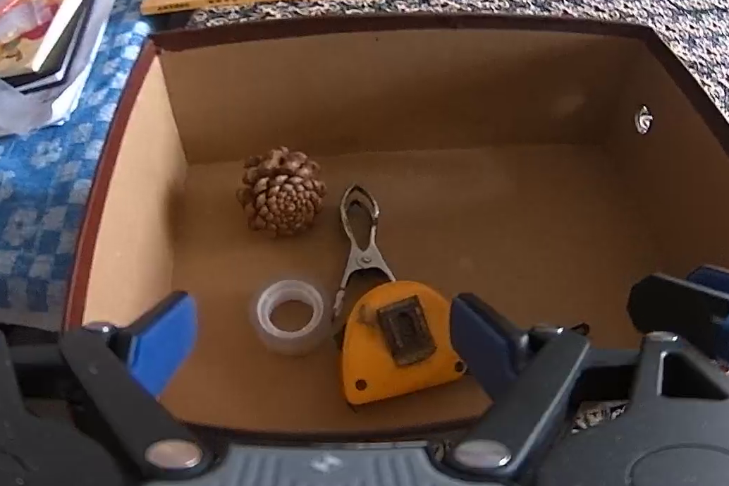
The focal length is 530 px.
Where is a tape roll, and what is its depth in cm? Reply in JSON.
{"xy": [284, 343], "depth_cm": 26.1}
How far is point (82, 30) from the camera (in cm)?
51.1
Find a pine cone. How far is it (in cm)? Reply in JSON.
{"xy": [280, 196], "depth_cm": 29.1}
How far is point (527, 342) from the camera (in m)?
0.10
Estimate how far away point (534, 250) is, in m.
0.31
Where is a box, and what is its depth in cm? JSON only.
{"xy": [538, 164], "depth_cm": 35.6}
